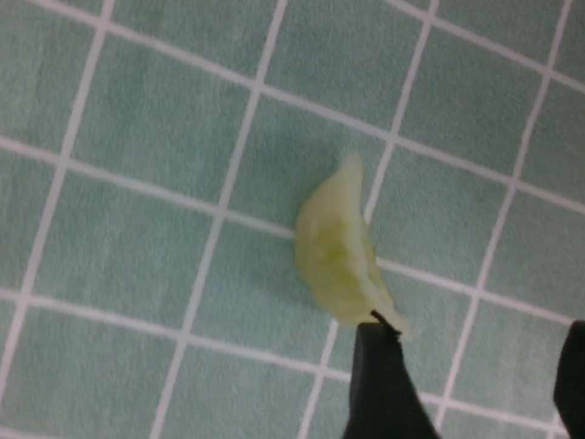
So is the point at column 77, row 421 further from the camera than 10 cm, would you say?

yes

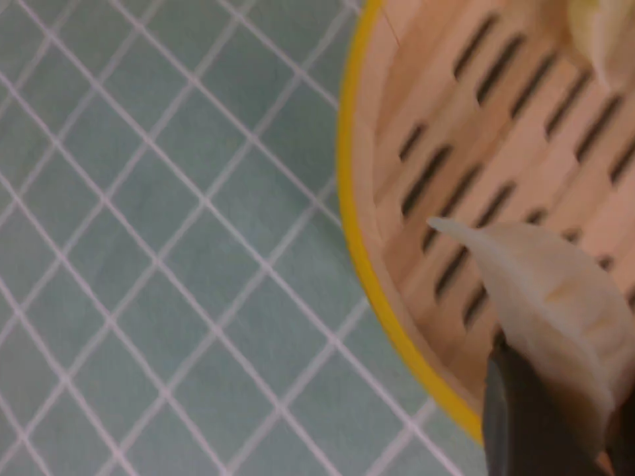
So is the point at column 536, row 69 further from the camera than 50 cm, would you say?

no

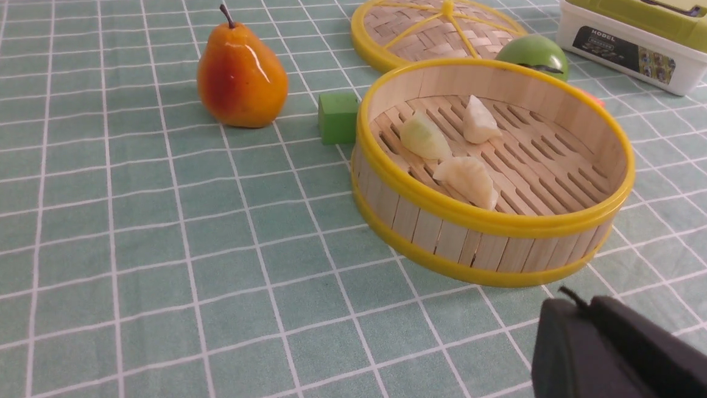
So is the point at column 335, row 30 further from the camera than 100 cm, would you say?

no

